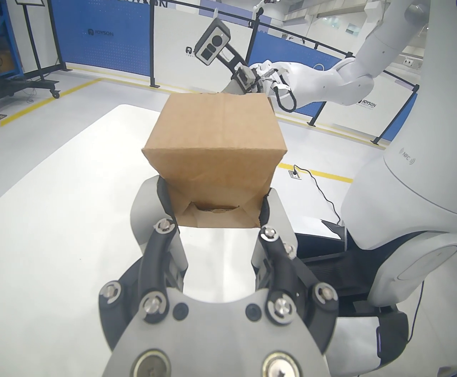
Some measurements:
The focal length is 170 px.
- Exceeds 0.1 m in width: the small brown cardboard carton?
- no
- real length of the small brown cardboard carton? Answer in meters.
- Approximately 0.105 m.
